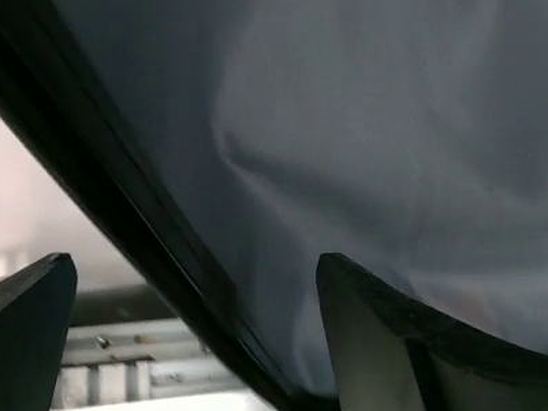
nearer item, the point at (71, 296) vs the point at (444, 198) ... point at (71, 296)
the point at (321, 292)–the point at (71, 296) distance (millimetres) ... 69
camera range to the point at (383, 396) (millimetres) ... 95
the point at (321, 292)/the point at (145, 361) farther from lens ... point at (145, 361)
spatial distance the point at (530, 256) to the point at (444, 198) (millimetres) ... 82
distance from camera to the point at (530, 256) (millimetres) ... 302
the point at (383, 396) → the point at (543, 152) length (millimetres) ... 173
